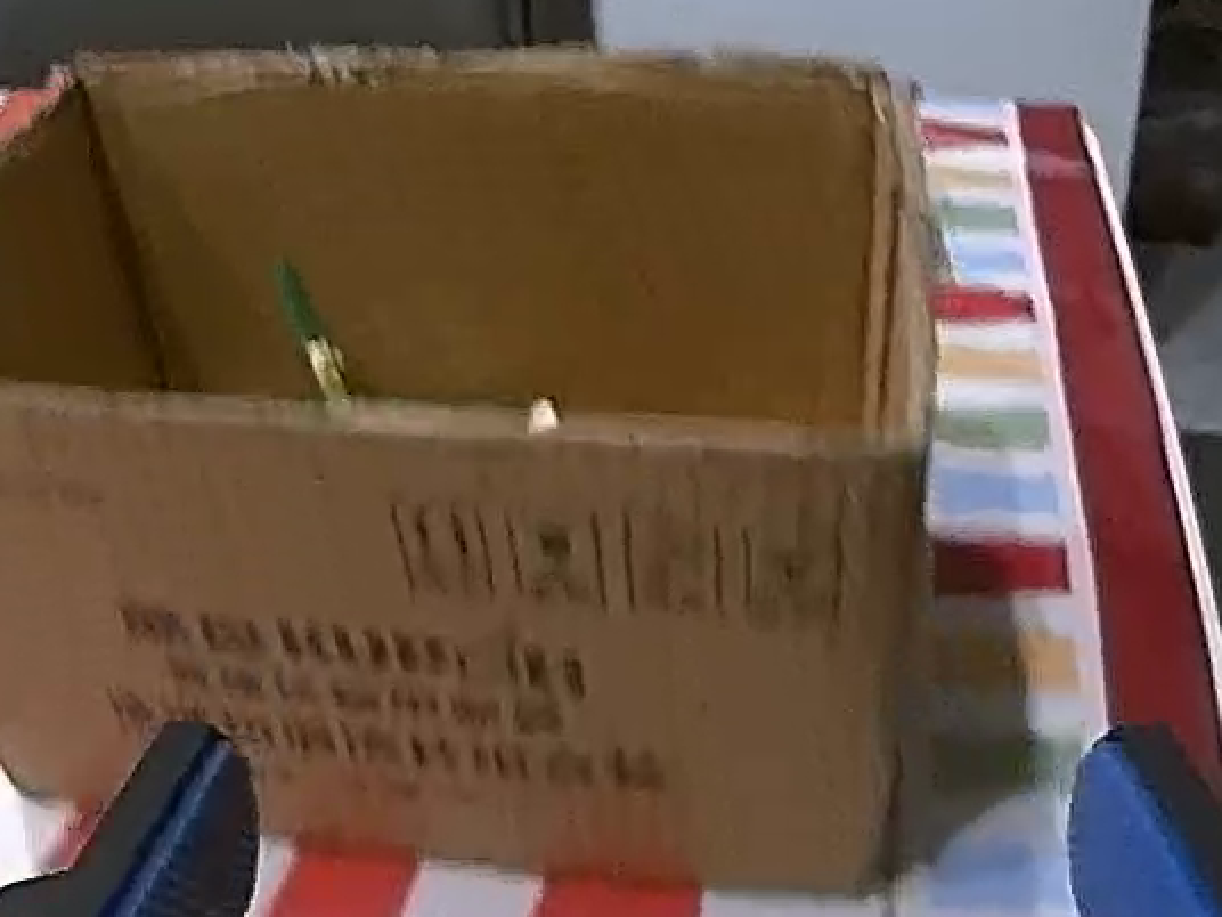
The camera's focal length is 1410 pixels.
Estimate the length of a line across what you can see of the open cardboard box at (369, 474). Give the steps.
Actual span ≈ 20.1 cm
Edges: (362, 842), (379, 53)
Span in pixels = sqrt((379 - 362)^2 + (842 - 53)^2) = 789 px
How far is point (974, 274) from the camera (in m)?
0.547
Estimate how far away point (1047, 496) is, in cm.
43.7
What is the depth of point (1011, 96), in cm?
147.0
